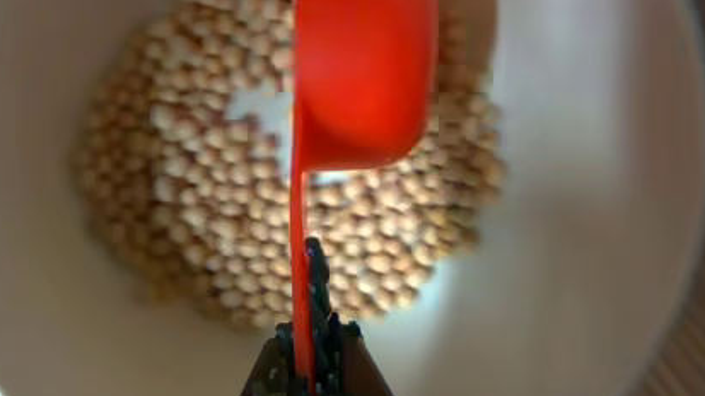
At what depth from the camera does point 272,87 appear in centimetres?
17.0

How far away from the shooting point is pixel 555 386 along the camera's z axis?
0.434 feet

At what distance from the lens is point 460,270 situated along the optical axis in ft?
0.582

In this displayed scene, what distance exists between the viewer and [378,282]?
177mm

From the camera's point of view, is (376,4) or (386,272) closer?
(376,4)

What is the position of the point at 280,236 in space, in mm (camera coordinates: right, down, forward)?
(-23, 12, 172)

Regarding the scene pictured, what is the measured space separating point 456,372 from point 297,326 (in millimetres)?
81

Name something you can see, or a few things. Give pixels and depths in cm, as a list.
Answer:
- beans [219, 215]: 17.0 cm
- bowl [576, 318]: 13.9 cm
- red scoop [362, 36]: 11.1 cm

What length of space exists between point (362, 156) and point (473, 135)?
0.211 feet

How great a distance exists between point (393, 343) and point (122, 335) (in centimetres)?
7.9

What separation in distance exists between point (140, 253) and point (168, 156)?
31 millimetres

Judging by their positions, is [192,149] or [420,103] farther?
[192,149]

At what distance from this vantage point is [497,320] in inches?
6.24

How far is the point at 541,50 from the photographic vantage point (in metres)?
0.151

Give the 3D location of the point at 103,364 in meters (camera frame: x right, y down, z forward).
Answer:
(-0.063, 0.042, 0.136)

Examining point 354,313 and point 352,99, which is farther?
point 354,313

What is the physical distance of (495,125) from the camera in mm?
175

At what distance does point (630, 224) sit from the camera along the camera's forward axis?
5.23 inches
